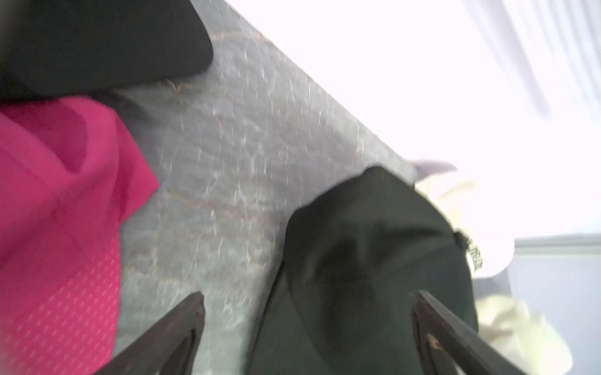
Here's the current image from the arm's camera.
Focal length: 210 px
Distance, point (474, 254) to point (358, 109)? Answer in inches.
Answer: Looks like 11.1 in.
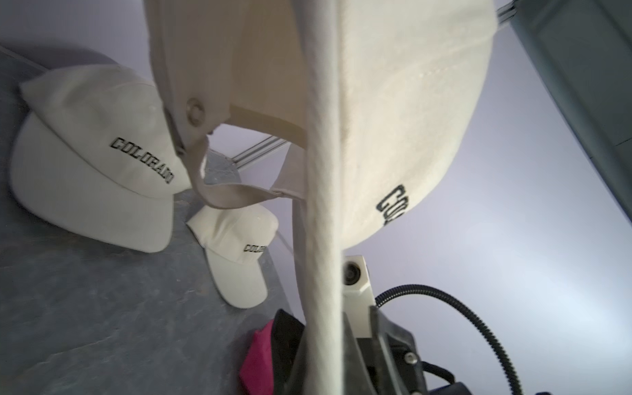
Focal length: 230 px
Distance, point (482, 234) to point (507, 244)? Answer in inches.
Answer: Looks like 2.6 in.
